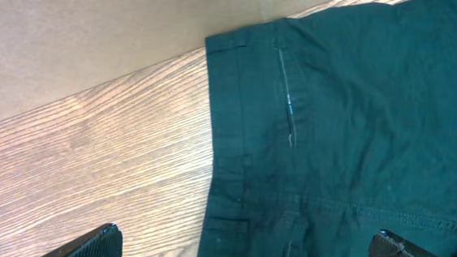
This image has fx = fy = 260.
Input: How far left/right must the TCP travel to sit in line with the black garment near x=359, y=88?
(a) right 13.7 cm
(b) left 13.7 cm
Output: a
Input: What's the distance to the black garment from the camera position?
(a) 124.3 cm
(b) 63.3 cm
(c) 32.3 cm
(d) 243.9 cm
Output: c
